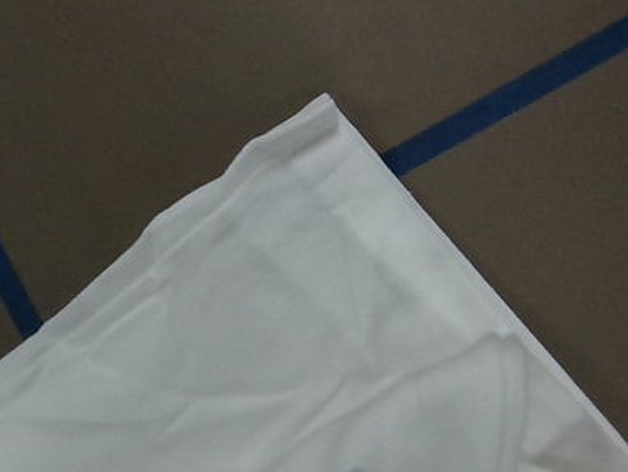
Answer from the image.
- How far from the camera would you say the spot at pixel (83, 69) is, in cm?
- 27.1 centimeters
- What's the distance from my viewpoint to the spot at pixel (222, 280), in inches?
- 10.5 inches
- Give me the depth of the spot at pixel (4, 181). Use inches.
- 10.8 inches
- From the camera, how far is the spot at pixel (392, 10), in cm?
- 26.5 centimeters
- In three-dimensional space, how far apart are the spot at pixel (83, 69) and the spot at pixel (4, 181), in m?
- 0.051 meters
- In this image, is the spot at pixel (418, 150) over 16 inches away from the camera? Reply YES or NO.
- NO
